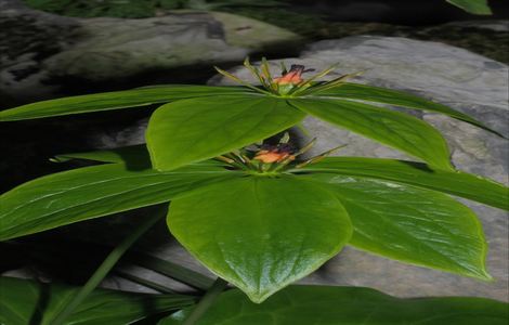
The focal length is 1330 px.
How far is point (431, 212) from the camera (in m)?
0.32
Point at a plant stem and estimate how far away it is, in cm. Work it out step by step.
Location: (170, 270)
Edge pixels: (127, 254), (210, 285)
Apparent size = sqrt((210 - 127)**2 + (285 - 254)**2) = 89 px
True size ~ 4.5 cm
Depth = focal length * true size / apparent size = 1330 * 4.5 / 89 = 67.2 cm
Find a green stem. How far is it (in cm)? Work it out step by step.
Location: (144, 282)
Edge pixels: (115, 271), (174, 293)
Apparent size = sqrt((174 - 115)**2 + (293 - 271)**2) = 63 px
True size ~ 3.3 cm
Depth = focal length * true size / apparent size = 1330 * 3.3 / 63 = 69.7 cm
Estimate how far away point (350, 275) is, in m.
0.70
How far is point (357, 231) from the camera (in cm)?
31.2
